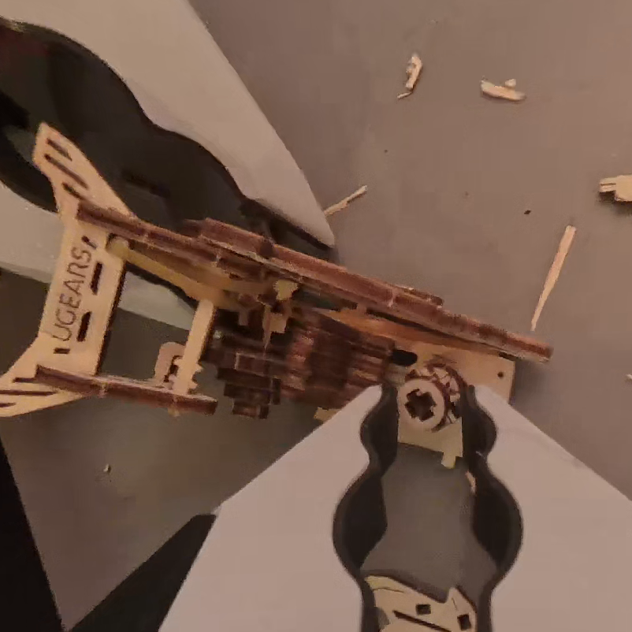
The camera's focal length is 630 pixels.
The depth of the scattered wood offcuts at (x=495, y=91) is 0.174m.
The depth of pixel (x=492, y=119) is 0.174m.
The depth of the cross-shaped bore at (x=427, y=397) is 0.148m.
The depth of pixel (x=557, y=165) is 0.163m.
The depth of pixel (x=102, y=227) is 0.137m.
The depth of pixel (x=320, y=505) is 0.093m.
